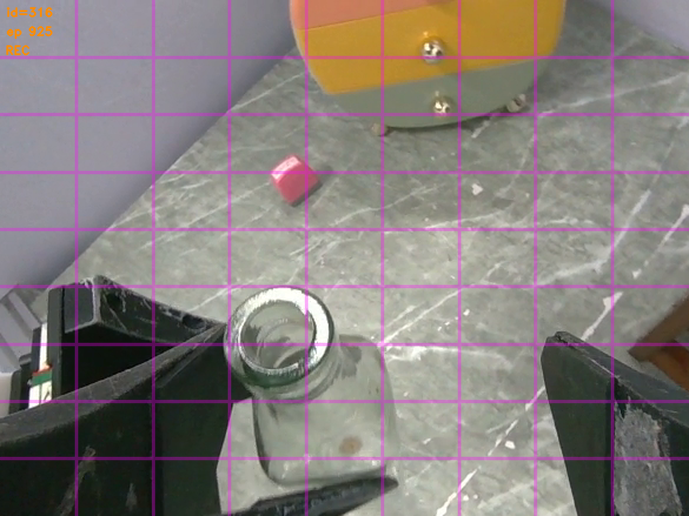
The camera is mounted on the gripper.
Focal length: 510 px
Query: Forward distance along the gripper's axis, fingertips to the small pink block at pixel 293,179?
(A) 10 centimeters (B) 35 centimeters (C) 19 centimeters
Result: (B)
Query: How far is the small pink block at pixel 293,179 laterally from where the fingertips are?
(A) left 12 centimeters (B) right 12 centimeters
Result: (A)
